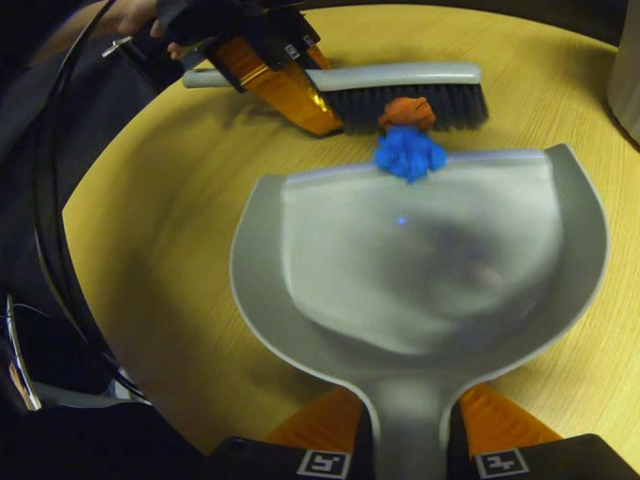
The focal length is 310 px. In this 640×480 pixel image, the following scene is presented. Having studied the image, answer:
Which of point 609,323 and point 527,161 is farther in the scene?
point 527,161

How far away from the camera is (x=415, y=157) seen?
0.165 m

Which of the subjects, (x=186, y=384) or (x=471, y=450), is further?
(x=186, y=384)

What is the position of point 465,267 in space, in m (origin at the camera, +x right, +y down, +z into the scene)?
(0.079, 0.017, 0.149)

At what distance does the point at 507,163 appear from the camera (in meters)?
0.148

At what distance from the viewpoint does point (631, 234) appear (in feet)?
0.367

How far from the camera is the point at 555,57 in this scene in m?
0.209

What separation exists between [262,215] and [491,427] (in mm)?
184

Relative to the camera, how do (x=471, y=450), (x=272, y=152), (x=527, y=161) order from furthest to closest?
(x=272, y=152), (x=527, y=161), (x=471, y=450)

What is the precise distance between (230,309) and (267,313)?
0.065 metres

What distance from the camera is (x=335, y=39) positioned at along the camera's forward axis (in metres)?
0.366

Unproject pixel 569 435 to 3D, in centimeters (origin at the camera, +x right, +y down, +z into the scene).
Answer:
(11.9, 12.2, 8.3)

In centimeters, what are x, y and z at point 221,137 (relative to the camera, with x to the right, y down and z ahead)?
(-12.3, -13.2, 32.2)

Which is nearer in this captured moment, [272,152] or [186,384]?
[186,384]

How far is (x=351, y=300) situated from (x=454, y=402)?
8.9cm

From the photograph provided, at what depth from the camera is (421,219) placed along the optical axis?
0.555ft

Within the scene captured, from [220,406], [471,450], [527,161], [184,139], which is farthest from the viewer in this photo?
[184,139]

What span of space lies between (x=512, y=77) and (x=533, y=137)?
106 millimetres

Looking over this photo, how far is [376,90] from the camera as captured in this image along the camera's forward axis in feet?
0.612

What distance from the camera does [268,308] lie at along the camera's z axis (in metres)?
0.164

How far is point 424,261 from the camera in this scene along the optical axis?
0.161 metres

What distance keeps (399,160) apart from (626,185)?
0.171 metres

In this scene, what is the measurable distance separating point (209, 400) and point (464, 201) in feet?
0.784
